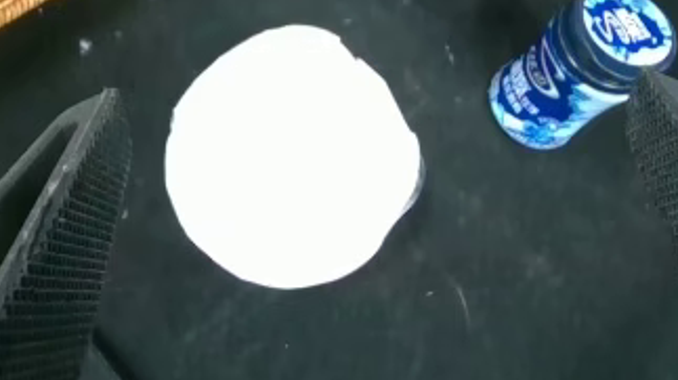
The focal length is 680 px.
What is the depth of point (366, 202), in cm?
28.1
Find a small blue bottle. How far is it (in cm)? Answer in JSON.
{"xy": [609, 36], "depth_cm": 27.3}
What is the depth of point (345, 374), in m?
0.27
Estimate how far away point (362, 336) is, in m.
0.28
